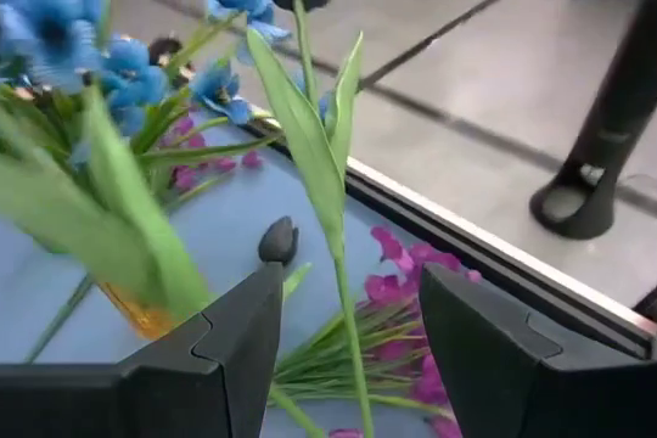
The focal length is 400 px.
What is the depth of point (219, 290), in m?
0.349
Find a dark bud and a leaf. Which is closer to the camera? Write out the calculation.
Dark bud: pixel (278, 248), depth ≈ 34.0 cm
Leaf: pixel (296, 114), depth ≈ 15.3 cm
Depths: 15.3 < 34.0
Closer: leaf
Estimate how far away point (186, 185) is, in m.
0.433
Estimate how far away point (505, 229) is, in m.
1.340
